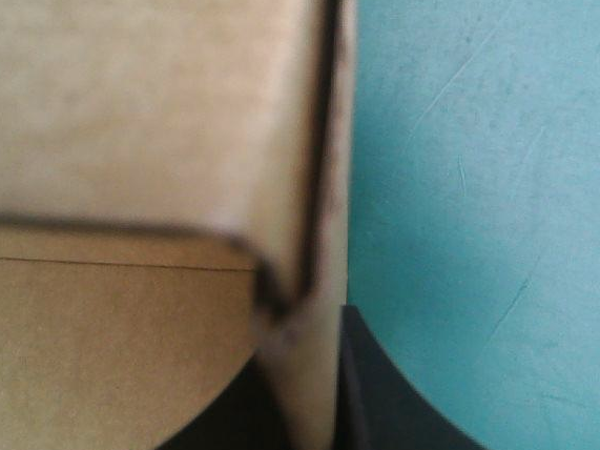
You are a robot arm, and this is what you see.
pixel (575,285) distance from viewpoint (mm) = 206
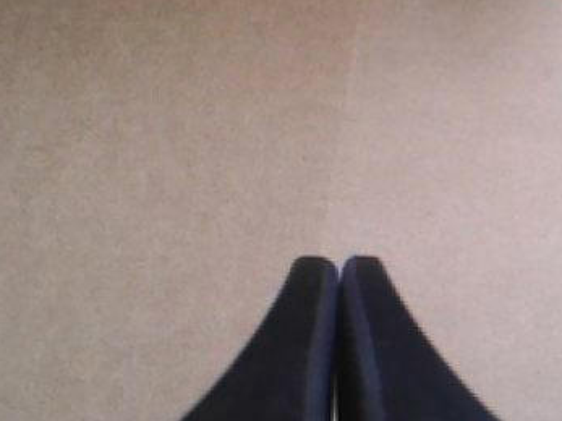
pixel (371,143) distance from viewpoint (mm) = 257
